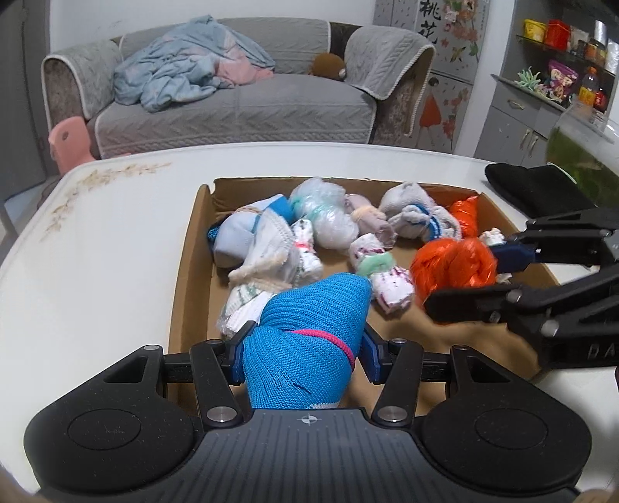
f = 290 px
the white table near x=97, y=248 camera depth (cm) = 25
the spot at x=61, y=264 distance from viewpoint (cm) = 23
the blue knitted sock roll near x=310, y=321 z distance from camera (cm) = 12
